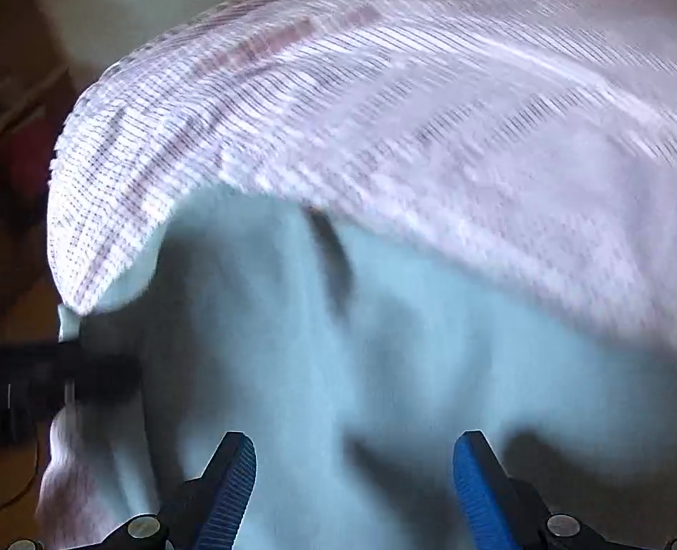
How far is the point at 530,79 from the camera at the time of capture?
0.286 m

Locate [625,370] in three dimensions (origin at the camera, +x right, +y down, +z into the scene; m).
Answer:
(0.105, 0.032, 0.132)

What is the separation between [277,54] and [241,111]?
0.127 metres

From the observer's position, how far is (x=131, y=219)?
0.280 m

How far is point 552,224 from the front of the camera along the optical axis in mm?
185

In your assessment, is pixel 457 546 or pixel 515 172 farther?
pixel 515 172

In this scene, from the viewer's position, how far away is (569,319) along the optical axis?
0.152 m

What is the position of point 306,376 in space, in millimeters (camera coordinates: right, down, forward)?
(-13, 40, 169)

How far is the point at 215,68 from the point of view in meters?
0.378

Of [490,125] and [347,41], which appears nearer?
[490,125]

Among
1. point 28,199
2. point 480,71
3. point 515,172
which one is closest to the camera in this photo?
point 515,172

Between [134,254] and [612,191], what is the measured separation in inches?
11.27

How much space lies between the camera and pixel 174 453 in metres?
0.162

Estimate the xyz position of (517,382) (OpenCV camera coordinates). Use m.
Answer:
(0.063, 0.037, 0.141)

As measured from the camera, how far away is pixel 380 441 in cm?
14.4

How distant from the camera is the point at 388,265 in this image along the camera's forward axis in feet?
0.621

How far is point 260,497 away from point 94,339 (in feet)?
0.431

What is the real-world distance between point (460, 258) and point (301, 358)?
0.079m

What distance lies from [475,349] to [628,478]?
0.242 feet

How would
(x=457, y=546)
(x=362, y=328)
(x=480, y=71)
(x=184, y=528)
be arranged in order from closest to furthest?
1. (x=184, y=528)
2. (x=457, y=546)
3. (x=362, y=328)
4. (x=480, y=71)

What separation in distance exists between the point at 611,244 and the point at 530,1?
0.415 m

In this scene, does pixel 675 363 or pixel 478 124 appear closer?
pixel 675 363

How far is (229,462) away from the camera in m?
0.097
